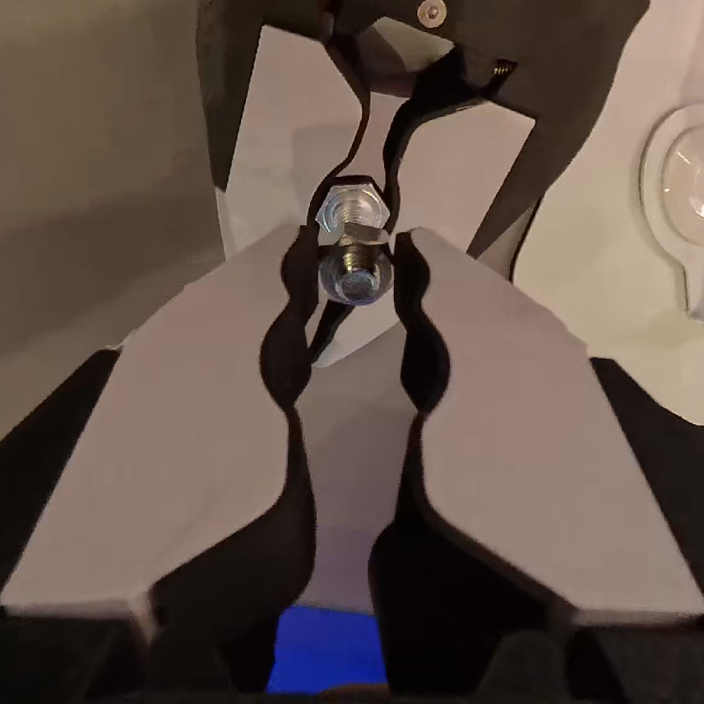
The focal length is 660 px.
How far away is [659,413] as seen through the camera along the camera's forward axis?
8.5 cm

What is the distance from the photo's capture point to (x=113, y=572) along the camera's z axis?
0.220 ft

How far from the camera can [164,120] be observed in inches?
9.82

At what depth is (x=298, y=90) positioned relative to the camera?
143mm

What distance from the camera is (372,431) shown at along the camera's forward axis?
29.8 centimetres

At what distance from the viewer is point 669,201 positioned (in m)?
0.332

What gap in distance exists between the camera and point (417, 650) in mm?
284
